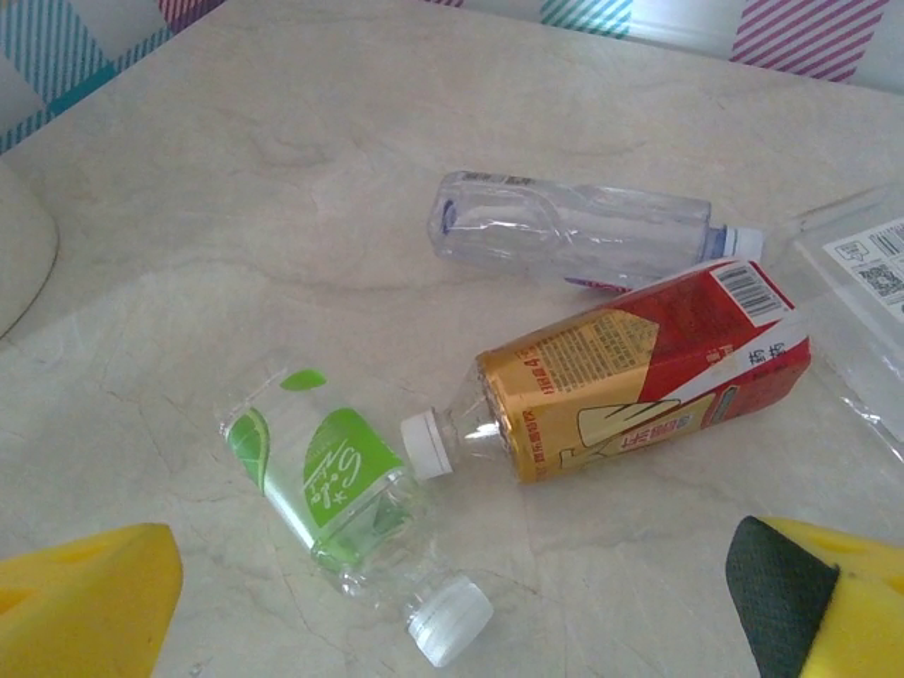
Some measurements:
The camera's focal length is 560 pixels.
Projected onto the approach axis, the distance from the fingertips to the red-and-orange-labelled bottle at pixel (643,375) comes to 13.5 cm.
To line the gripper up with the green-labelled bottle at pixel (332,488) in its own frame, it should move 4.9 cm left and 8.5 cm down.
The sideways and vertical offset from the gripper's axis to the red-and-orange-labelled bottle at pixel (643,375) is 8.1 cm right and 4.3 cm down.
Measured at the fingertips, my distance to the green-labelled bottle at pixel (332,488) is 15.0 cm.
